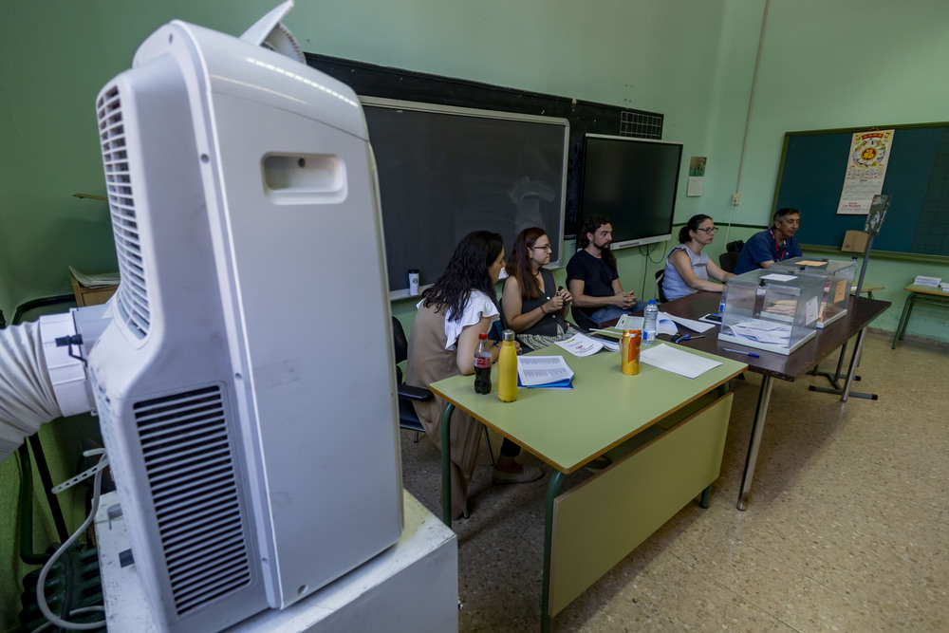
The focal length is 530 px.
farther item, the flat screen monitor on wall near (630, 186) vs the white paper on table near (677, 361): The flat screen monitor on wall.
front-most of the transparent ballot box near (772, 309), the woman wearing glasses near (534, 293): The transparent ballot box.
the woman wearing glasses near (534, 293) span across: 0.37 metres.
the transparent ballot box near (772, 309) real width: 0.43 metres.
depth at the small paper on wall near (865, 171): 4.75 metres.
